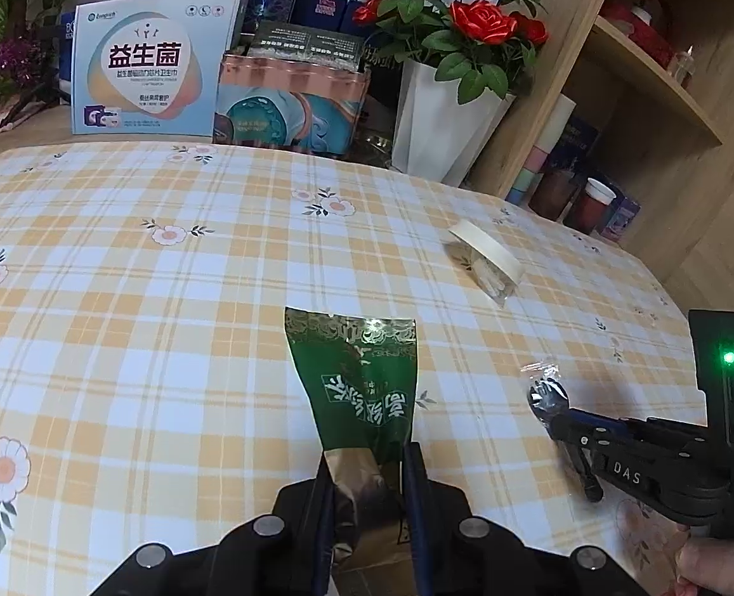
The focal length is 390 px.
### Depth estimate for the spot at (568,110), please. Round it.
52 cm.

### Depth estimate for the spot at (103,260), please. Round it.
26 cm.

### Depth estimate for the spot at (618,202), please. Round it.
71 cm.

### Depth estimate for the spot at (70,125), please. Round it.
49 cm.

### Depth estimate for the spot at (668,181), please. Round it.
64 cm.

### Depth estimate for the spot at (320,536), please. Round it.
7 cm.

